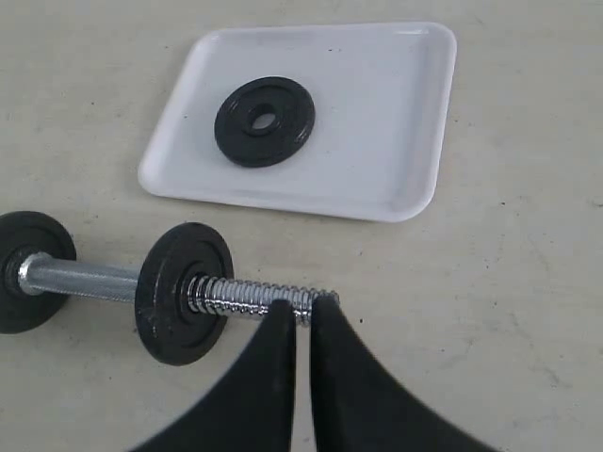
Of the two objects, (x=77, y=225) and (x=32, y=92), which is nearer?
(x=77, y=225)

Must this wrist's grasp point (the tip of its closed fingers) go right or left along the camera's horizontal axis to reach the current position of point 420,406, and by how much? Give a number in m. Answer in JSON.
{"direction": "right", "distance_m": 0.017}

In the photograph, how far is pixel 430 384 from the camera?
0.939 ft

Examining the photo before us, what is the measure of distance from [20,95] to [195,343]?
41.3cm

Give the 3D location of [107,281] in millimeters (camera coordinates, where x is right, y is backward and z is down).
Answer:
(-131, -321, 51)

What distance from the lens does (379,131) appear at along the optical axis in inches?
15.00

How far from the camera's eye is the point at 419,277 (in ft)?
1.04

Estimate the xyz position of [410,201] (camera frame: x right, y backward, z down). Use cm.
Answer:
(8.1, -34.0, -0.4)

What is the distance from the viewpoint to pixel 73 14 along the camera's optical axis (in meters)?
0.59

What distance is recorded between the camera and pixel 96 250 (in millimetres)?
408

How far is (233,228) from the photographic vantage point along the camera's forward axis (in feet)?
1.24

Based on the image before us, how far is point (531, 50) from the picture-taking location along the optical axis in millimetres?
376

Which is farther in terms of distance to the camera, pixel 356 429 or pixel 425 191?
pixel 425 191

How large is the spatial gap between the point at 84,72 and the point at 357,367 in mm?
545

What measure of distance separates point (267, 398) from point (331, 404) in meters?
0.01

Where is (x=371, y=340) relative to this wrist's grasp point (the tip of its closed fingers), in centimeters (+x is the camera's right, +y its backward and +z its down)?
(4.6, -18.8, 5.5)

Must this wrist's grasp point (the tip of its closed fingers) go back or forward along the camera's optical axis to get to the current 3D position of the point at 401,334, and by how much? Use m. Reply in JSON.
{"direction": "forward", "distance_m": 0.184}

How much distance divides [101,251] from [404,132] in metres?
0.28

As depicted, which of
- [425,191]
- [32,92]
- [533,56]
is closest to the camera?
[425,191]

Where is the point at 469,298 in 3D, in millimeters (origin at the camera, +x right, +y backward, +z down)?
(110, -302, 60)

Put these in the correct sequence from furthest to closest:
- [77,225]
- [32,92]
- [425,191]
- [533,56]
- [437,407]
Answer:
[32,92] > [77,225] > [533,56] > [425,191] > [437,407]

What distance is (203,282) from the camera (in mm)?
303

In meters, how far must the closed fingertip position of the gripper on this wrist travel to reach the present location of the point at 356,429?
0.06

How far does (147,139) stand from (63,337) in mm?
191

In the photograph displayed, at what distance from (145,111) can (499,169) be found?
1.105 ft

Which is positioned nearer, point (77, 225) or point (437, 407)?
point (437, 407)

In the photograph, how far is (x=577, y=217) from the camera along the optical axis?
0.31 meters
